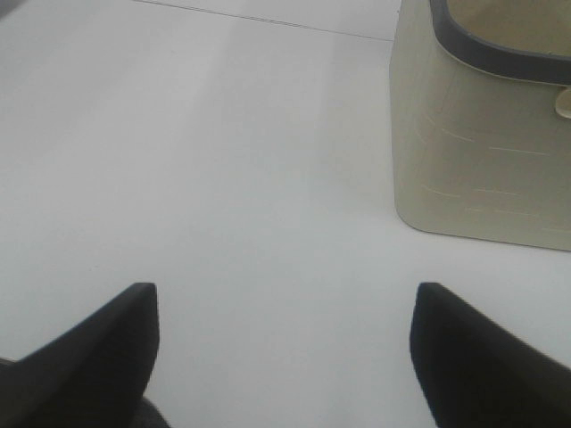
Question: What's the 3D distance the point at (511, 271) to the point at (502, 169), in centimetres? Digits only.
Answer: 12.1

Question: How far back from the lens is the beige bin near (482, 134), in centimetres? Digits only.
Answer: 33.6

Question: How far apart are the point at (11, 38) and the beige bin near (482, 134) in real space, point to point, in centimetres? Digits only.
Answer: 64.8

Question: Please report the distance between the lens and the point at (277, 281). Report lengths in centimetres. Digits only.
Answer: 40.9

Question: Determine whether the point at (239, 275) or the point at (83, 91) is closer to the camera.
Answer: point at (239, 275)

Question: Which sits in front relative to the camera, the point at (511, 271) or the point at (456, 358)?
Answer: point at (456, 358)

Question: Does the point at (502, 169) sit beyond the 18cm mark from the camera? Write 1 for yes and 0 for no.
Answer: 1

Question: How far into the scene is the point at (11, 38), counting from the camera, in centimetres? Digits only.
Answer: 64.5

